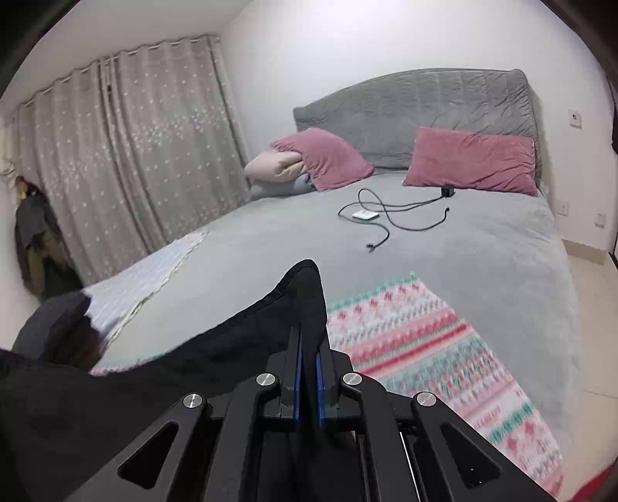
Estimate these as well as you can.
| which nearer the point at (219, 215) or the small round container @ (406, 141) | not in this picture |
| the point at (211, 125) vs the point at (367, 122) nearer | the point at (367, 122) |
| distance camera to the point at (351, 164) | 1.29 m |
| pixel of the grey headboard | (417, 104) |
